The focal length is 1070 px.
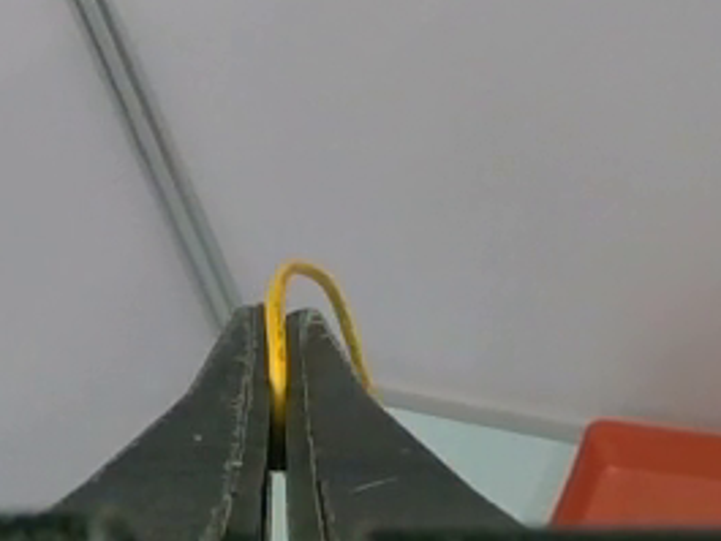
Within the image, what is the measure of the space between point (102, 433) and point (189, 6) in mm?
441

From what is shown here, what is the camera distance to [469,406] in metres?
1.077

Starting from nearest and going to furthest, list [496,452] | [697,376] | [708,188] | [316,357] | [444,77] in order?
1. [316,357]
2. [708,188]
3. [444,77]
4. [697,376]
5. [496,452]

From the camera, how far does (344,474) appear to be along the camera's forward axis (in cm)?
8.7

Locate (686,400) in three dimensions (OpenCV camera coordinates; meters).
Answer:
(0.277, 0.110, 0.936)

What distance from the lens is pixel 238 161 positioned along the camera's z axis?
1.048m

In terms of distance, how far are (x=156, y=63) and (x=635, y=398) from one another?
54.3cm

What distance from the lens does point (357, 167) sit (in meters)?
0.963

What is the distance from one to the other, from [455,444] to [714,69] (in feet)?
1.511

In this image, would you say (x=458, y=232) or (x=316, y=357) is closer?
(x=316, y=357)

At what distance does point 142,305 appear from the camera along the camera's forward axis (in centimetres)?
111.1

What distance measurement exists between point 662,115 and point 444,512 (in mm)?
738

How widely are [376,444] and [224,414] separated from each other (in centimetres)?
1.6

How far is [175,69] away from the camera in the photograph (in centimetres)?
101.1

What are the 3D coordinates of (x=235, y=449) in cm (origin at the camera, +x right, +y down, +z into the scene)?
(-1.1, 1.5, 9.2)

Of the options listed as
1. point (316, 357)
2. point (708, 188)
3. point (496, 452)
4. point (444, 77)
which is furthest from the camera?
point (496, 452)

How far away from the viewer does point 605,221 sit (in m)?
0.861

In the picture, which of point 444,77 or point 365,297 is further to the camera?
point 365,297

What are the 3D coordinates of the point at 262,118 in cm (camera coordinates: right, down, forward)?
(-9.3, -14.3, 99.0)

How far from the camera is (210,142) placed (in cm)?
105.1

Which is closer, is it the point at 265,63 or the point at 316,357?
the point at 316,357

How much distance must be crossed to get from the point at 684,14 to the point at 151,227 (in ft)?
1.970

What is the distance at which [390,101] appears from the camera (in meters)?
0.898
